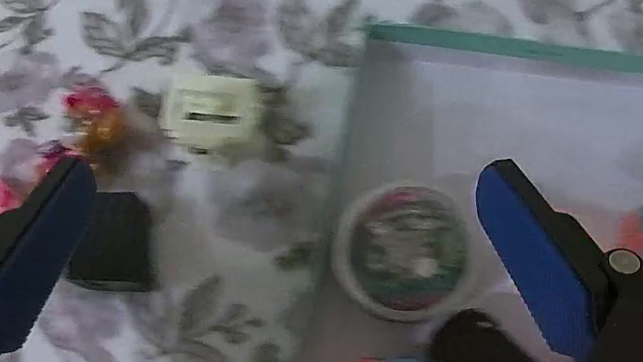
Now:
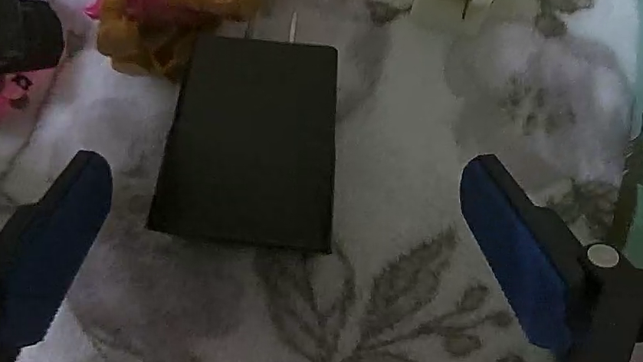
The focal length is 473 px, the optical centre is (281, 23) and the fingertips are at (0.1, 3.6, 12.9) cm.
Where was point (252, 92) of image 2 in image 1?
[100, 216]
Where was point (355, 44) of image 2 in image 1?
[160, 183]
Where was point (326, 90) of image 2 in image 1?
[137, 212]
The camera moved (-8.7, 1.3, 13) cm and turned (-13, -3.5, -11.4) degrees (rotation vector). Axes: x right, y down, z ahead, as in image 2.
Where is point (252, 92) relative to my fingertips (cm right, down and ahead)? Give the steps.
Match in image 1: (100, 216)
Lens distortion: too large to triangulate
Depth by eye ≈ 11.1 cm
Right of the camera = (x - centre x) × depth / focal length = (252 - 281) × 11.1 / 473 = -0.7 cm
Down from the camera = (y - centre y) × depth / focal length = (92 - 23) × 11.1 / 473 = 1.6 cm
Offset = (right, down, depth) - fingertips = (-0.7, 1.6, 11.1) - (0.1, 3.6, 12.9) = (-0.8, -2.0, -1.8) cm
Between the fingers? no
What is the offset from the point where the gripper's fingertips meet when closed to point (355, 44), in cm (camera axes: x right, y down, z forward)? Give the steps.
Match in image 1: (160, 183)
Lens distortion: too large to triangulate
Depth by eye ≈ 14.3 cm
Right of the camera = (x - centre x) × depth / focal length = (355 - 281) × 14.3 / 473 = 2.2 cm
Down from the camera = (y - centre y) × depth / focal length = (44 - 23) × 14.3 / 473 = 0.6 cm
Offset = (right, down, depth) - fingertips = (2.2, 0.6, 14.3) - (0.1, 3.6, 12.9) = (2.1, -3.0, 1.4) cm
Between the fingers? no
